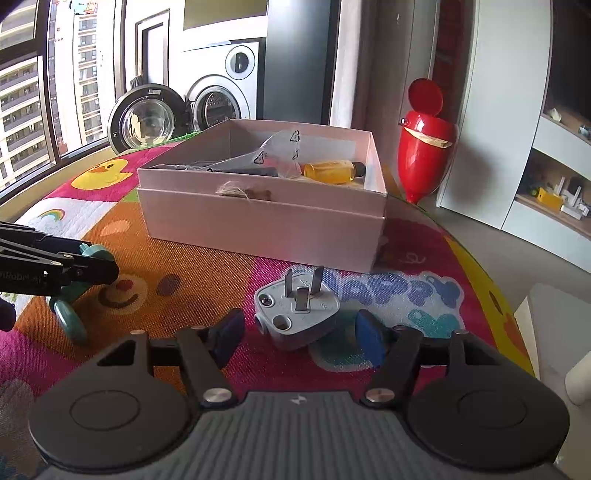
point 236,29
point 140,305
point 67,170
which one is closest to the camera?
point 140,305

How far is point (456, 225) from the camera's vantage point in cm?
136.2

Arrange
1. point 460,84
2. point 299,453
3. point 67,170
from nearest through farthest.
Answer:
1. point 299,453
2. point 460,84
3. point 67,170

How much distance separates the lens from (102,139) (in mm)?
1702

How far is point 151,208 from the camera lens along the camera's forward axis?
20.9 cm

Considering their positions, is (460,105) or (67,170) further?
(67,170)

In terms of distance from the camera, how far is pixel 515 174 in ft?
3.776

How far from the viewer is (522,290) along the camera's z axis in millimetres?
981

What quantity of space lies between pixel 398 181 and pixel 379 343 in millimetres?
1420

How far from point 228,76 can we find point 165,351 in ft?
4.806

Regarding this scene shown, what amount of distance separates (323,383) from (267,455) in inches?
4.33

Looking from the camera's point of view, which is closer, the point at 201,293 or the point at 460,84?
the point at 201,293

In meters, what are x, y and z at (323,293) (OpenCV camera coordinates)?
(0.014, 0.025, 0.156)

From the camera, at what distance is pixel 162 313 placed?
0.547 feet

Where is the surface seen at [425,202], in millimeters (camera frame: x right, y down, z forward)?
(758, -280, 1517)

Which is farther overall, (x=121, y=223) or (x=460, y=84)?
(x=460, y=84)

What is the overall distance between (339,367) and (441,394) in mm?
103

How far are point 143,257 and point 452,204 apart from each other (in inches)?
65.07

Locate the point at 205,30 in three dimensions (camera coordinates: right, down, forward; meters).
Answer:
(-0.523, -1.218, 1.109)

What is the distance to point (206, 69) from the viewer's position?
3.971ft

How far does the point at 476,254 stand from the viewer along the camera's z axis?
117.0 centimetres

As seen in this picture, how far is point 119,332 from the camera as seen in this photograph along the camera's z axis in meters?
0.149

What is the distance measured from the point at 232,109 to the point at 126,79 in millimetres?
1219
